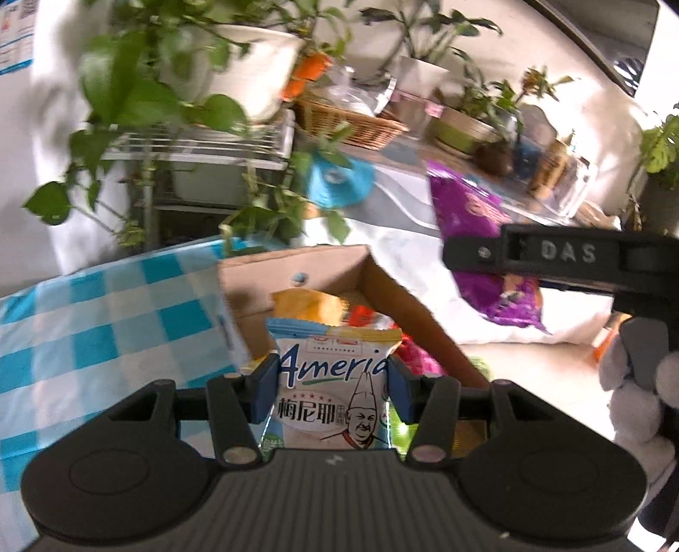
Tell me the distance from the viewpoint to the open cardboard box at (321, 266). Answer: 0.370 meters
